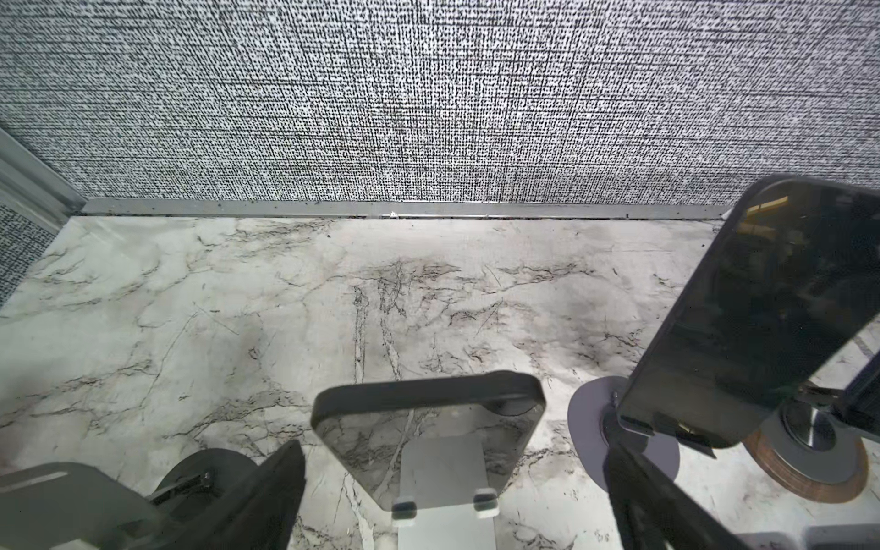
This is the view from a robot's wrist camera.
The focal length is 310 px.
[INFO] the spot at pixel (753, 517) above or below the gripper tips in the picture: below
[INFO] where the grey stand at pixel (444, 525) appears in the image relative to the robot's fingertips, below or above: below
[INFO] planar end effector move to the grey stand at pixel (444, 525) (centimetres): 0.5 left; 14.7 down
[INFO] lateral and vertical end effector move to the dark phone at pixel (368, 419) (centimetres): 2.4 left; 1.4 up
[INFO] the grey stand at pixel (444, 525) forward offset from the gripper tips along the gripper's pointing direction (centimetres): 5.7
